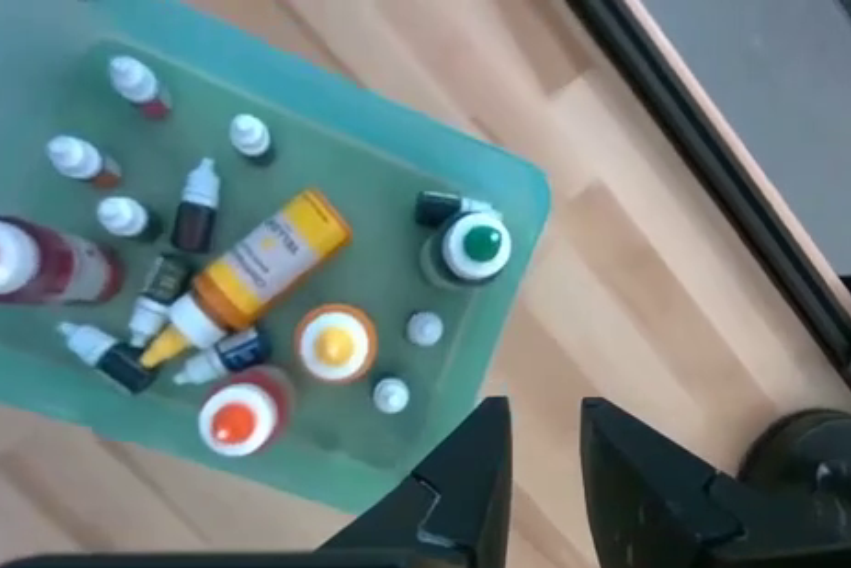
Please estimate the real-world length of the yellow-orange bottle at x=306, y=232, taking its longest visible dimension. Answer in inches. Round it.
Answer: 5
Estimate how far from the lens the red-capped bottle at x=8, y=260 is. Answer in inches. Round it.
Answer: 9
Estimate depth: the yellow-orange bottle at x=306, y=232. Answer in inches. Round it.
Answer: 12
How about the yellow-orange bottle at x=306, y=232, does it exceed 3 inches across?
Answer: No
